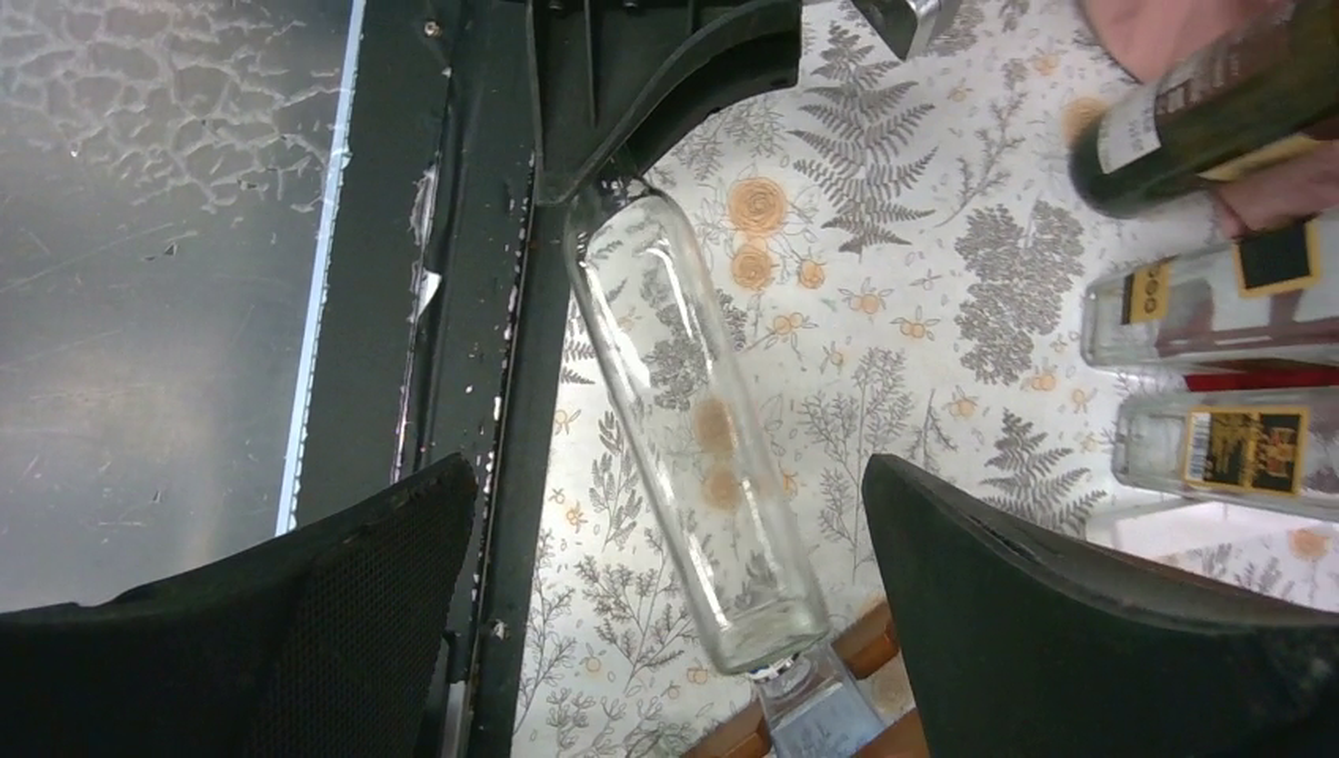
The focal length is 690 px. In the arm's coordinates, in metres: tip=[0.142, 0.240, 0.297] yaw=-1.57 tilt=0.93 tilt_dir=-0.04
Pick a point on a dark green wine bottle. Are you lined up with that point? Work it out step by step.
Dark green wine bottle: pixel (1238, 109)
Spot straight below the gripper: (652, 439)
Gap right in the image ≈ 0.287 m
Gap up in the image ≈ 0.163 m
Image right, in the arm's axes = (cos(yaw), sin(yaw)) = (cos(-1.57), sin(-1.57)) = (0.001, -1.000)
Image up, in the arm's axes = (-sin(yaw), cos(yaw)) = (1.000, 0.001)
Move = gap right × image right + gap up × image up = 0.287 × (0.001, -1.000) + 0.163 × (1.000, 0.001) = (0.163, -0.287) m
New position = tip + move = (0.142, 0.240) + (0.163, -0.287) = (0.305, -0.047) m
Distance to move = √(0.163² + (-0.287)²) = 0.330 m
Lined up (within 0.02 m)? 0.330 ≥ 0.02, so no
